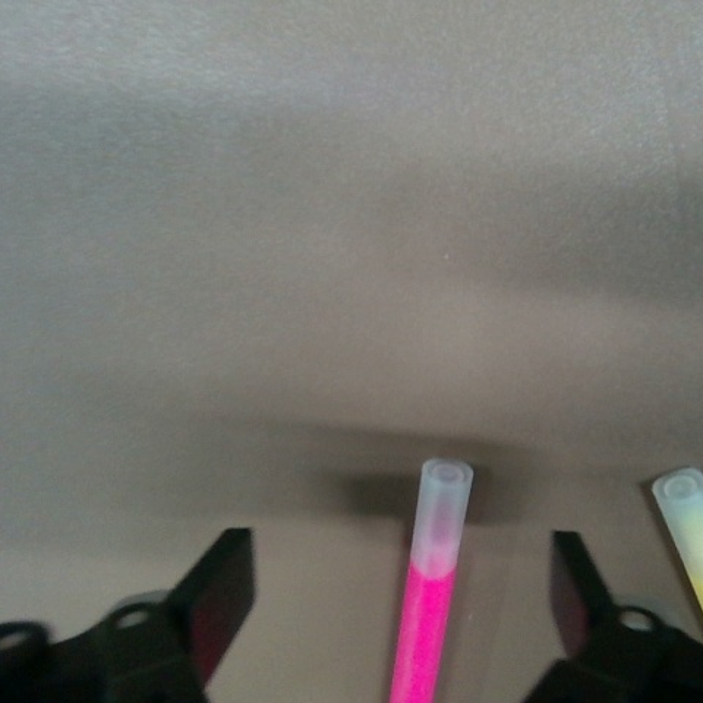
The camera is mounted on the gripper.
Tell me the sideways distance I'd have to cover to line up with the pink marker near (432, 605). 0.9 centimetres right
How much should the hand move up or down, in its own frame, to line up with the pink marker near (432, 605)? 2.4 centimetres down
how much further forward from the jaw tips to the pink marker near (432, 605) Around 2.5 centimetres
